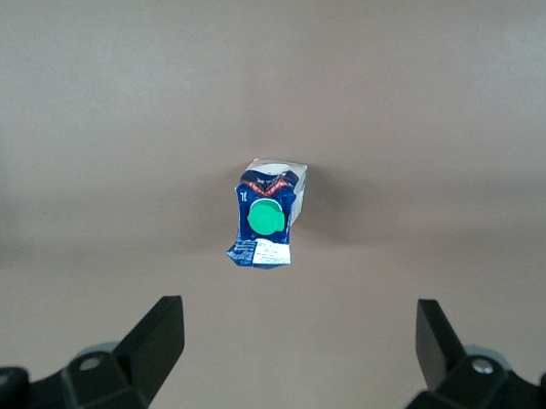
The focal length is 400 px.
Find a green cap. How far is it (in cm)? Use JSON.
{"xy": [267, 214], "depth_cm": 37.0}
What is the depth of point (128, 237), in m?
0.57
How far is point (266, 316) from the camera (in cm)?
59.2
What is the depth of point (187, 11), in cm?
52.7
